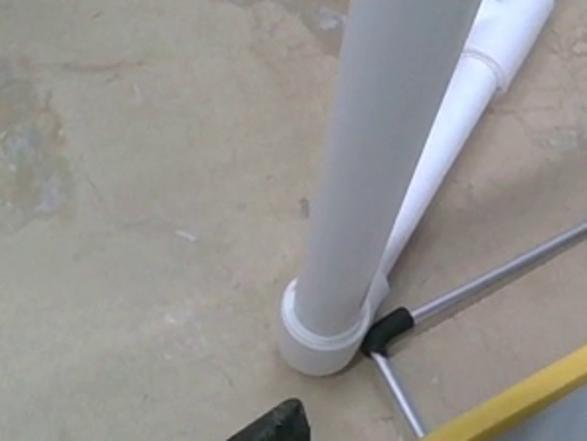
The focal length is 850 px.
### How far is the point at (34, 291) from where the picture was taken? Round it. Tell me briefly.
Depth: 37 cm.

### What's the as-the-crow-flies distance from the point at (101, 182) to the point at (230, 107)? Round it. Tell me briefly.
I'd say 7 cm.

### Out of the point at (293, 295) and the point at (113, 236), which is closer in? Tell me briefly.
The point at (293, 295) is nearer the lens.

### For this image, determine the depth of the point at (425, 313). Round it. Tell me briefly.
About 37 cm.

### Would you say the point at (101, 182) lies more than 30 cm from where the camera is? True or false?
true

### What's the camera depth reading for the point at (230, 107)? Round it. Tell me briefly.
It's roughly 42 cm from the lens.

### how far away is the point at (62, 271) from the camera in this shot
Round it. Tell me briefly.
Depth: 38 cm.

